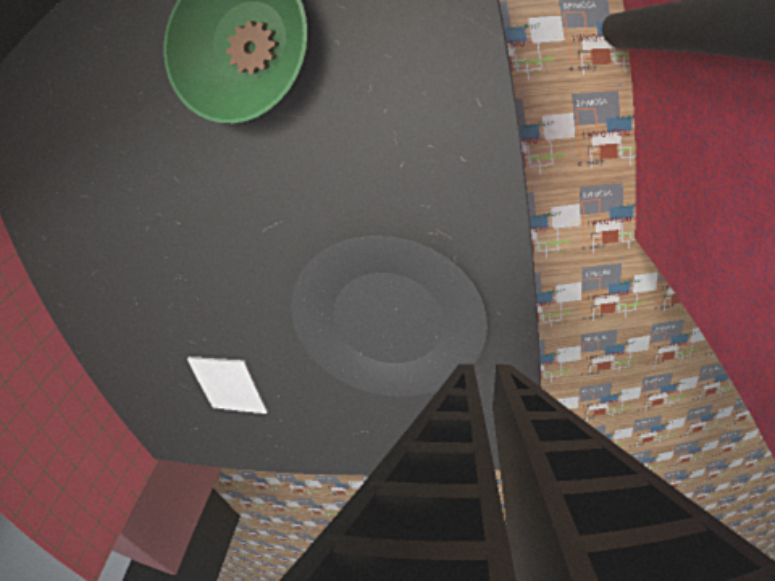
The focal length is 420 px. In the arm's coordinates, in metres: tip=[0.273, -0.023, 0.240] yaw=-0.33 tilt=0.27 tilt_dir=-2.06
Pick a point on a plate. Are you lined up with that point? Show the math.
Plate: pixel (388, 315)
Going straight down, the gripper lands at: (473, 143)
Error right in the picture ~ -0.076 m
Error up in the picture ~ -0.173 m
Picture right, in the arm's axes = (cos(yaw), sin(yaw)) = (cos(-0.33), sin(-0.33)) = (0.946, -0.324)
Picture up, in the arm's axes = (-sin(yaw), cos(yaw)) = (0.324, 0.946)
Move = error right * picture right + error up * picture up = -0.076 * (0.946, -0.324) + (-0.173) * (0.324, 0.946) = (-0.128, -0.139) m
New position = tip + move = (0.273, -0.023) + (-0.128, -0.139) = (0.145, -0.162) m
Distance to move = sqrt((-0.128)**2 + (-0.139)**2) = 0.189 m
Lined up (within 0.02 m)? 0.189 >= 0.02, so no
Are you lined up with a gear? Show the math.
Gear: pixel (260, 42)
Going straight down, the gripper lands at: (473, 143)
Error right in the picture ~ -0.170 m
Error up in the picture ~ 0.091 m
Picture right, in the arm's axes = (cos(yaw), sin(yaw)) = (cos(-0.33), sin(-0.33)) = (0.946, -0.324)
Picture up, in the arm's axes = (-sin(yaw), cos(yaw)) = (0.324, 0.946)
Move = error right * picture right + error up * picture up = -0.170 * (0.946, -0.324) + 0.091 * (0.324, 0.946) = (-0.131, 0.141) m
New position = tip + move = (0.273, -0.023) + (-0.131, 0.141) = (0.142, 0.118) m
Distance to move = sqrt((-0.131)**2 + 0.141**2) = 0.192 m
Lined up (within 0.02 m)? 0.192 >= 0.02, so no
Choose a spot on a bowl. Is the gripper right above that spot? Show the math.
Bowl: pixel (210, 60)
Going straight down, the gripper lands at: (473, 143)
Error right in the picture ~ -0.225 m
Error up in the picture ~ 0.084 m
Picture right, in the arm's axes = (cos(yaw), sin(yaw)) = (cos(-0.33), sin(-0.33)) = (0.946, -0.324)
Picture up, in the arm's axes = (-sin(yaw), cos(yaw)) = (0.324, 0.946)
Move = error right * picture right + error up * picture up = -0.225 * (0.946, -0.324) + 0.084 * (0.324, 0.946) = (-0.186, 0.152) m
New position = tip + move = (0.273, -0.023) + (-0.186, 0.152) = (0.087, 0.129) m
Distance to move = sqrt((-0.186)**2 + 0.152**2) = 0.240 m
Lined up (within 0.02 m)? 0.240 >= 0.02, so no
